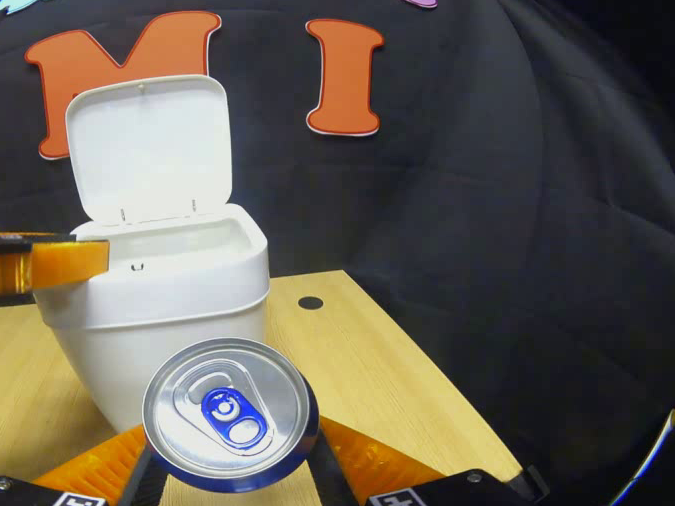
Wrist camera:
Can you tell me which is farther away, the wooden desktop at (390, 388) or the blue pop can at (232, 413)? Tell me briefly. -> Farther: the wooden desktop
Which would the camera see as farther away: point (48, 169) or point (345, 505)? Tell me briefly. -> That would be point (48, 169).
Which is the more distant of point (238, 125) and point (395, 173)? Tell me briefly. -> Point (395, 173) is the more distant one.
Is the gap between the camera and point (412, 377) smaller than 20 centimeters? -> Nope
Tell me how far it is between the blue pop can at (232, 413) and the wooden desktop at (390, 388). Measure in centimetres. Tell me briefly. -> I'd say 37.9 centimeters.
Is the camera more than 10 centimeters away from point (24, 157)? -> Yep
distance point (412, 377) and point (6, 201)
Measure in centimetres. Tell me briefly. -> ~83.0 centimeters
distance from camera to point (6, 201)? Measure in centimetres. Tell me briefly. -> Point (6, 201) sits about 36.5 centimeters away.
